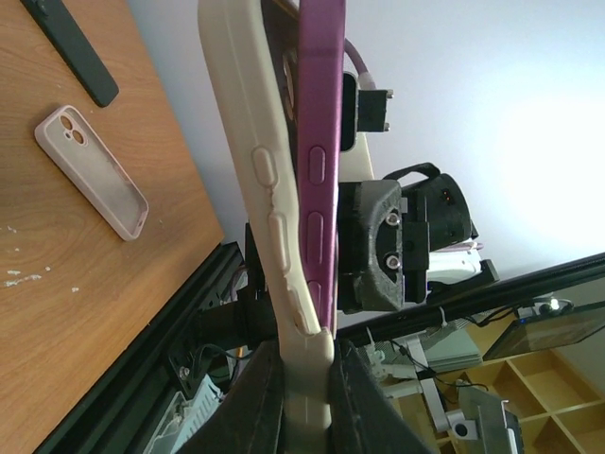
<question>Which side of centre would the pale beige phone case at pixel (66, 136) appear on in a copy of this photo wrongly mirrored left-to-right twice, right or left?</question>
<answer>left</answer>
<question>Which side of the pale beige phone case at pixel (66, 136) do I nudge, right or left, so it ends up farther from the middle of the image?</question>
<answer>right</answer>
